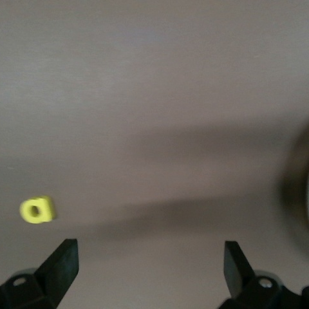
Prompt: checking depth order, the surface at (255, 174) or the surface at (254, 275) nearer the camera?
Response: the surface at (254, 275)

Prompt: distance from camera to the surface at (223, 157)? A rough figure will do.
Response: 229 mm

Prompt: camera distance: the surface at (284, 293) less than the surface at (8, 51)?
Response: yes

